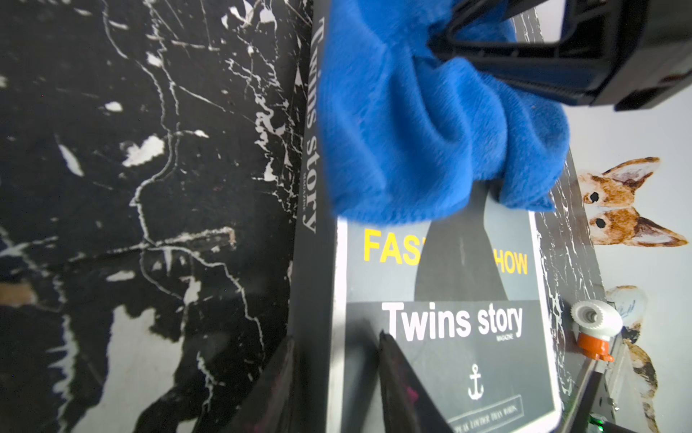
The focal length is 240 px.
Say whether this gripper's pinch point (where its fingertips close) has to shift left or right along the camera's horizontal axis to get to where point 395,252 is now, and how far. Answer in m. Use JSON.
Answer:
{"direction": "right", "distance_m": 0.024}

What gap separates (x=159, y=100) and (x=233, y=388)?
0.352 ft

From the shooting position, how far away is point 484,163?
13.3 cm

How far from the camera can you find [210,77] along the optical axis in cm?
10.4

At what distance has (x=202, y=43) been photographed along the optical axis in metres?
0.104

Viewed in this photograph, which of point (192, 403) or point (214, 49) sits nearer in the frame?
point (192, 403)

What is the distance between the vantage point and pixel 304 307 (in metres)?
0.097

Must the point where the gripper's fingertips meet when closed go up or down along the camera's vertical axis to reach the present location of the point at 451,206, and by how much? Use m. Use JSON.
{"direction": "up", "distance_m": 0.053}

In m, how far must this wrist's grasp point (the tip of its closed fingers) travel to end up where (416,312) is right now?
0.034

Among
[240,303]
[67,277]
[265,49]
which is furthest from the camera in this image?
[265,49]

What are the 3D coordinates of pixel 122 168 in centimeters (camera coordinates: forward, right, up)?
(8.4, -7.5, 1.4)

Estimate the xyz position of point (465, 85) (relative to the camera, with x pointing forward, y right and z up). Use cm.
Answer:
(12.2, 6.4, 6.0)

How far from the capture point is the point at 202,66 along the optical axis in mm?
103

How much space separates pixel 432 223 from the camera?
0.387ft

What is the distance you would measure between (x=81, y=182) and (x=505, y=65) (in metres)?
0.189

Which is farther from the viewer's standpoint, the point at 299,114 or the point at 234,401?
the point at 299,114

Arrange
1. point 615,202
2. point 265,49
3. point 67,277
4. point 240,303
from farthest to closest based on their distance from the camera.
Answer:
point 615,202 > point 265,49 > point 240,303 > point 67,277

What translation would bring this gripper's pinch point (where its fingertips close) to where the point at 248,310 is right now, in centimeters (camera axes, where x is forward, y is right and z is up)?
(0.4, -3.7, 1.2)

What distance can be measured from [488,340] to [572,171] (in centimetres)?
50.7

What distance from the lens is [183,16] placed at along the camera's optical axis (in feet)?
0.332

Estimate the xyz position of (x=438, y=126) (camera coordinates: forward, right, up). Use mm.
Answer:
(112, 46, 37)

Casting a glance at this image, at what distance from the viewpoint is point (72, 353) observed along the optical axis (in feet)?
0.235

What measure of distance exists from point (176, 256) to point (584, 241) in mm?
589

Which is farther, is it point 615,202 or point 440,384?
point 615,202

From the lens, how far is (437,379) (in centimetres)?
10.0

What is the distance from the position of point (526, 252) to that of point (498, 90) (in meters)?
0.097

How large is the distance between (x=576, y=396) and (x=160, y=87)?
480 millimetres
